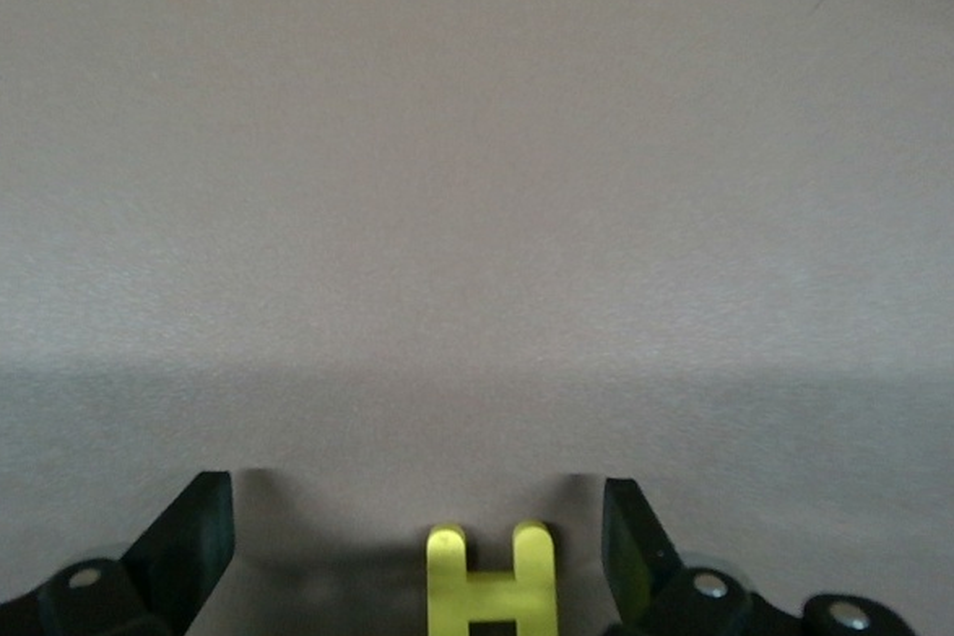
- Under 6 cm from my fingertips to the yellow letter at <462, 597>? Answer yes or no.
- Yes.
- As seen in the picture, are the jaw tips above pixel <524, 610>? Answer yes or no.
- Yes.
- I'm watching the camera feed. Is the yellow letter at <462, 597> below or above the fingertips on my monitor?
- Below.
